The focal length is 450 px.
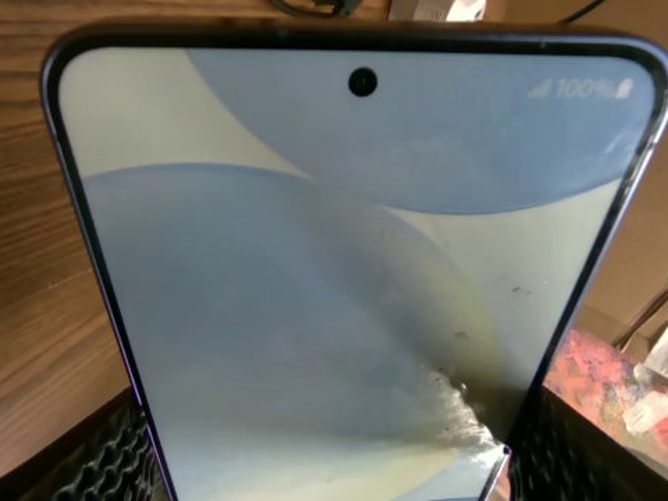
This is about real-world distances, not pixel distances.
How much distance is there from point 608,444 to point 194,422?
0.07 meters

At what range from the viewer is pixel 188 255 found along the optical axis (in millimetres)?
66

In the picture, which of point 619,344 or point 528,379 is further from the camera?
point 619,344

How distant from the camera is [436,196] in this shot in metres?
0.06

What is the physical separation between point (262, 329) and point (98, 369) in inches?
9.20

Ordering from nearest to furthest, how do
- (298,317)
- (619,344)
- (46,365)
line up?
(298,317) → (46,365) → (619,344)

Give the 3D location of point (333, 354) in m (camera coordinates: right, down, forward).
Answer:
(0.000, 0.018, 0.078)

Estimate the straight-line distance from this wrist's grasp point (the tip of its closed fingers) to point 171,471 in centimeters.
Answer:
3.4

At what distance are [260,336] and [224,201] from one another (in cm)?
2.5

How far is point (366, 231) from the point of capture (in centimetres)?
6.5

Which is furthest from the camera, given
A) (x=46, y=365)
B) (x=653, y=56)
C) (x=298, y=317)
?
(x=46, y=365)

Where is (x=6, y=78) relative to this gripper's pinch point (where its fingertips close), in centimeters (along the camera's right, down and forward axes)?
(-9.9, -8.8, 4.2)

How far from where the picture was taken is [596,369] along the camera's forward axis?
885 mm

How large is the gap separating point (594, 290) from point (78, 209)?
0.91 m

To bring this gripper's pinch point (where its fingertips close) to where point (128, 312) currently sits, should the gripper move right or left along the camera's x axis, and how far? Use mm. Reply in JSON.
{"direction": "left", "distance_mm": 29}

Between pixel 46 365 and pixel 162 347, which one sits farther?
pixel 46 365

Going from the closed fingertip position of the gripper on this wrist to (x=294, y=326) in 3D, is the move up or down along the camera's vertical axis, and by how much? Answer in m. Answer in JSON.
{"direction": "up", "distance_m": 0.021}

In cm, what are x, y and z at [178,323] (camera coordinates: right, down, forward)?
(-2.5, 1.2, 7.3)

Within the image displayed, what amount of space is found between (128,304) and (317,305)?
0.099ft

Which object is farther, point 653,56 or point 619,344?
point 619,344

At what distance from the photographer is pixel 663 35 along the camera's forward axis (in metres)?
0.63

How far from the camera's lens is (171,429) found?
0.09 m

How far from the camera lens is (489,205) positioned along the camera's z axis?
64mm

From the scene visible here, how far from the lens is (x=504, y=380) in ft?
0.27

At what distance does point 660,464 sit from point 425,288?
1124 mm

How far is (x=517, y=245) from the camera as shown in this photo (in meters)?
0.07

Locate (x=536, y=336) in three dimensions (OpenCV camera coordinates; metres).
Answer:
(0.034, 0.014, 0.077)
